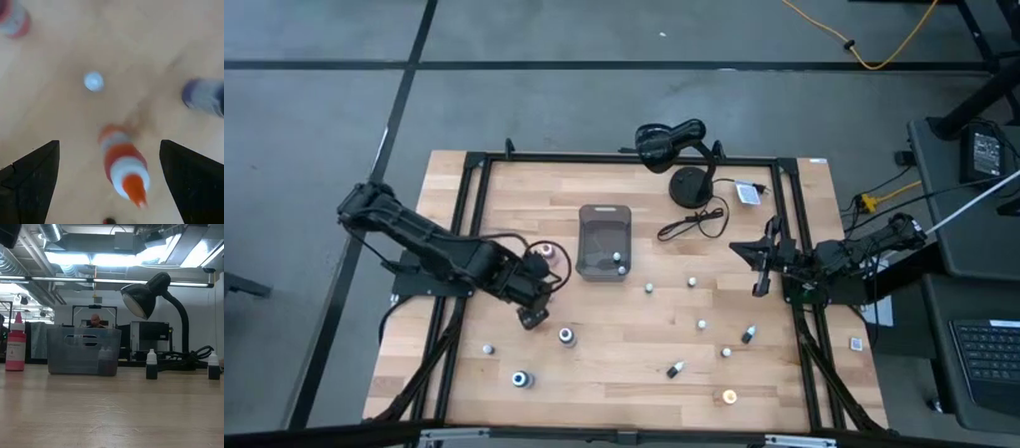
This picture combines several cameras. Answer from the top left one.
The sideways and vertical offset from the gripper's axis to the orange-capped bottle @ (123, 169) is 1.9 cm right and 3.4 cm down.
